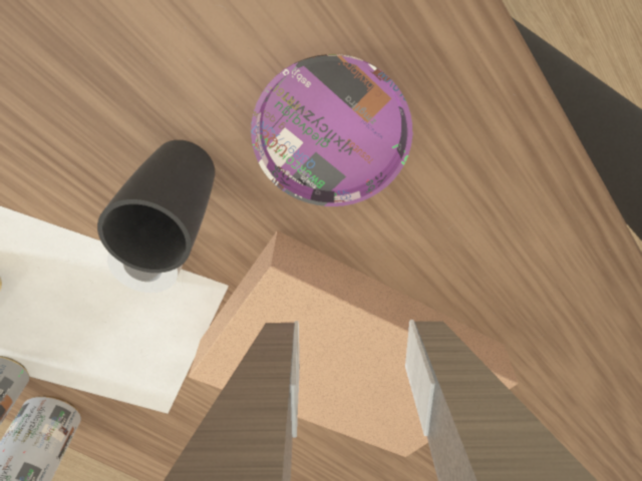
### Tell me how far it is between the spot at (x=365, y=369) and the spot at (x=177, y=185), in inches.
9

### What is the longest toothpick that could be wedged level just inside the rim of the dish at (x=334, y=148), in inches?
4

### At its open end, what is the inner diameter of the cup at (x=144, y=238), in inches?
2

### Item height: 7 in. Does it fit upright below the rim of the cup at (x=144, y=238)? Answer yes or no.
no

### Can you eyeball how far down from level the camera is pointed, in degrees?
53

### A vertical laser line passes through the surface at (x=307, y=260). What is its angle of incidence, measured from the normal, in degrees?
90

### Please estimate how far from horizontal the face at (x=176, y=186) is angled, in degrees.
88

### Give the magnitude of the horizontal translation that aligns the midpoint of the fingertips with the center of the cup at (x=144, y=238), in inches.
5

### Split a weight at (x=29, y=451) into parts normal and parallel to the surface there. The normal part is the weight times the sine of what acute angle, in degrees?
0

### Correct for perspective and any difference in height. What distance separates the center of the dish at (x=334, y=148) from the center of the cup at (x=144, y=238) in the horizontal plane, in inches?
5

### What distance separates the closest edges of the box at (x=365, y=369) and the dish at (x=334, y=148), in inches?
2

